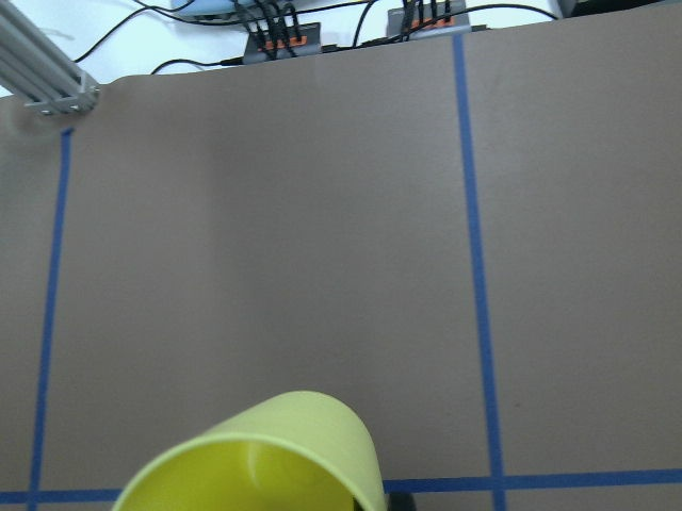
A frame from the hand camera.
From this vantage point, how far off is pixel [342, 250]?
That's 17.3in.
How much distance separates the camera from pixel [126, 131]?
Estimated at 19.5in.
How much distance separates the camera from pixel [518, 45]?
18.3in from the camera.
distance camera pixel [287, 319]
It's about 16.9in away.
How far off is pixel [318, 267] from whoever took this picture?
17.2in, roughly.
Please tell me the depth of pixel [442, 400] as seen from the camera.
Around 15.7in.
